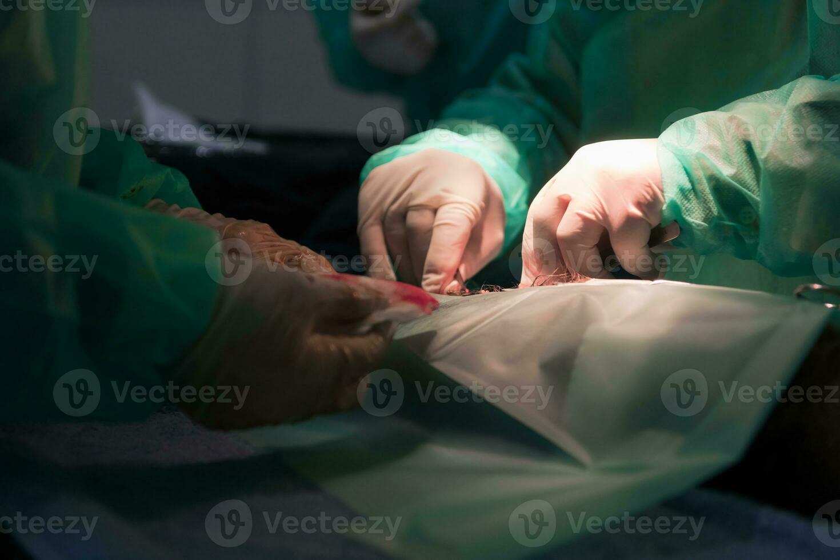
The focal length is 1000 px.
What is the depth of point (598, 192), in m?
0.952
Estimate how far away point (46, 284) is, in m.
0.631
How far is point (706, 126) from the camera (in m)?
0.916
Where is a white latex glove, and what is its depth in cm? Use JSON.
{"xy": [286, 329], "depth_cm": 67.5}
